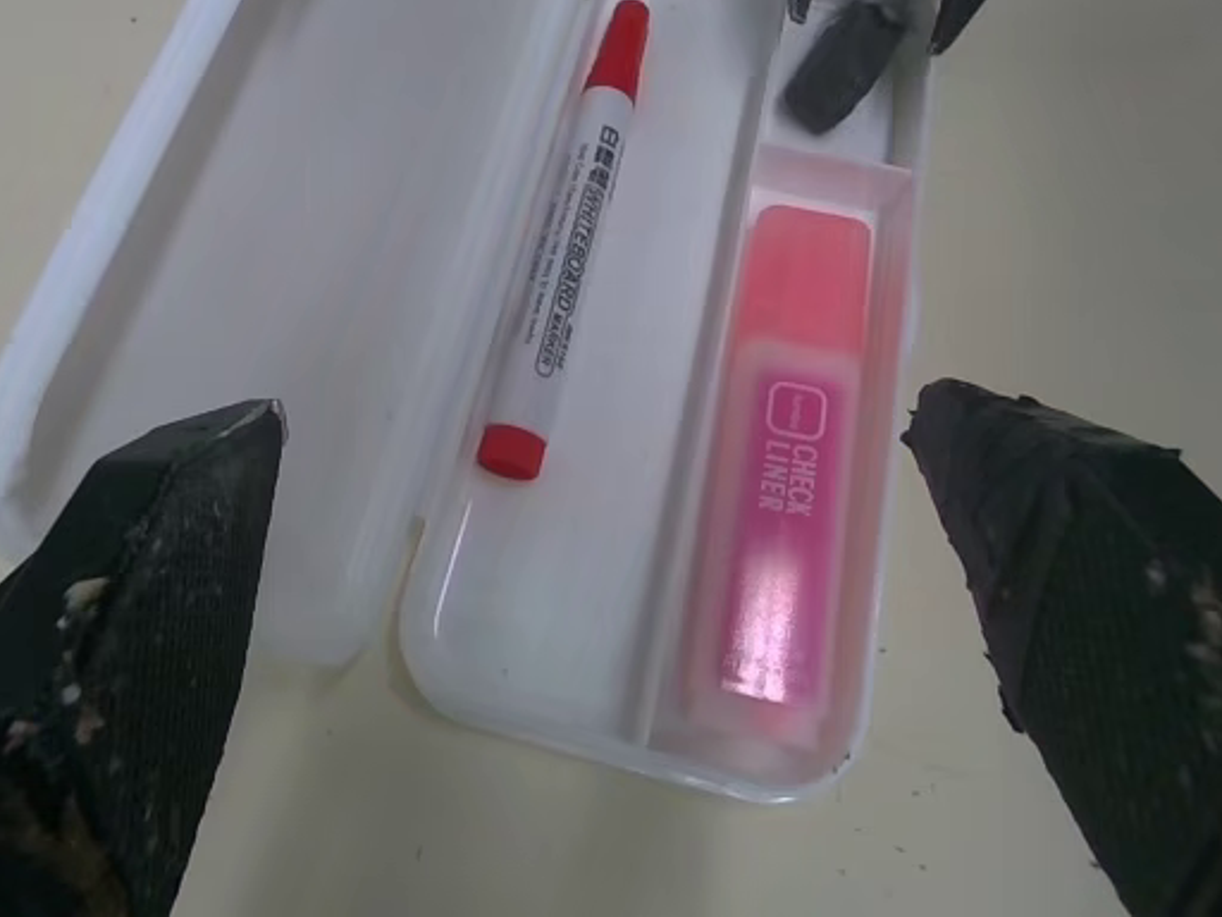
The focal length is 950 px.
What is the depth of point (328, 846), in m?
0.168
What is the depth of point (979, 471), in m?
0.089
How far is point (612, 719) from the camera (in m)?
0.177
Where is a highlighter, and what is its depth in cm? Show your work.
Position in the image: (781, 452)
Edge pixels: (752, 738), (801, 208)
Size in the image = √((801 - 752)² + (738 - 208)²) = 532 px
Real size ≈ 11.1 cm
Distance from the camera = focal length · real size / size in the image = 950 · 11.1 / 532 = 19.8 cm
